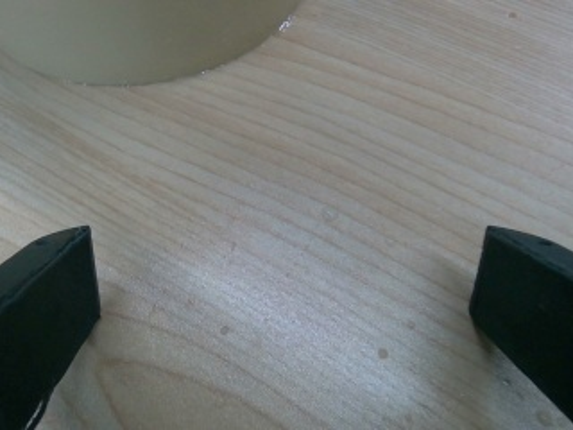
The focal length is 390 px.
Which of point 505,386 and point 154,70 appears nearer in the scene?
point 505,386

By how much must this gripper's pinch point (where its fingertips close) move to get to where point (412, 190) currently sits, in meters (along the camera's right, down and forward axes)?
(0.038, -0.013, 0.004)

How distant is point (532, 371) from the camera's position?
0.075 m

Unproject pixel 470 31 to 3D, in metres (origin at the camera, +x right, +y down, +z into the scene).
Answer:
(0.067, -0.067, 0.149)

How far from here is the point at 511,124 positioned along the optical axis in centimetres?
13.0

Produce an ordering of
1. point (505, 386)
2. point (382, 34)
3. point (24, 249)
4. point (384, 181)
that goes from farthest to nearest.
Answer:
point (382, 34), point (384, 181), point (505, 386), point (24, 249)

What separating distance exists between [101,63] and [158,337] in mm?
86

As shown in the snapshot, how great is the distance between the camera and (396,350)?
0.097 metres

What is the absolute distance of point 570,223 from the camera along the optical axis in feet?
0.380

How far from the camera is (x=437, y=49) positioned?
144 millimetres

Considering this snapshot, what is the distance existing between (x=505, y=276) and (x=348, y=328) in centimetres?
3.7

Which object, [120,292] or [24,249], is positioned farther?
[120,292]

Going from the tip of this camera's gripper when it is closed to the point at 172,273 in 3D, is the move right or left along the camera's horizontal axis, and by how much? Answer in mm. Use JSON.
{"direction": "left", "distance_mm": 28}

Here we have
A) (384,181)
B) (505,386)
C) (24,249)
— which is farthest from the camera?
(384,181)

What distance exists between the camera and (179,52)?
0.393ft

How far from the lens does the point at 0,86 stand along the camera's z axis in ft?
0.406

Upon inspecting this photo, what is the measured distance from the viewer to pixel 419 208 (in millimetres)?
114

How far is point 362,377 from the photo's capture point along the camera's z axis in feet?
0.306

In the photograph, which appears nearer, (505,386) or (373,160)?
(505,386)

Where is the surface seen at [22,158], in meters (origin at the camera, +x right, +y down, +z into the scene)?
(-0.081, -0.017, 0.112)

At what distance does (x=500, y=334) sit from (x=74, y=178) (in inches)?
4.53

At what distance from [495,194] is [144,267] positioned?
10.1 cm

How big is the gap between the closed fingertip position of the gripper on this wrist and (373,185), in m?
0.031

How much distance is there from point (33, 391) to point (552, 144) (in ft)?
0.492

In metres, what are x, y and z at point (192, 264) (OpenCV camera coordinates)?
(-0.025, 0.013, 0.102)

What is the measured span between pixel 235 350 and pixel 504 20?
0.153 meters

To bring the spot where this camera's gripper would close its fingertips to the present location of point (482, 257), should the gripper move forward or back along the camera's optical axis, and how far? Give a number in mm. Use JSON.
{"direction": "back", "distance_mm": 28}
